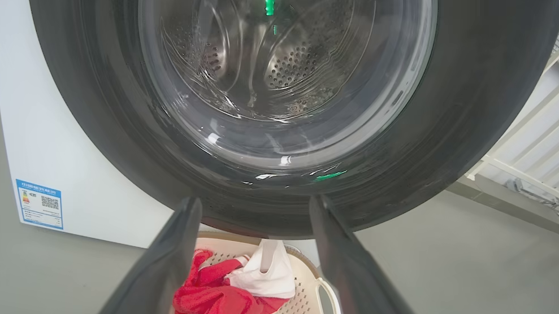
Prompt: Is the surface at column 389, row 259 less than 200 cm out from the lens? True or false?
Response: True.

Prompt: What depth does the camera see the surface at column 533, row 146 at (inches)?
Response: 66.1 in.

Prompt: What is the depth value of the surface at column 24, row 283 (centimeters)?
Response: 41.0 cm.

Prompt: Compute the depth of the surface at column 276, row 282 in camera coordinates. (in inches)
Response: 19.3 in.

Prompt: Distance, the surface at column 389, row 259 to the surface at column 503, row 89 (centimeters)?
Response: 75.9 cm.

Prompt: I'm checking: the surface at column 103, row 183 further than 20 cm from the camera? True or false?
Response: True.

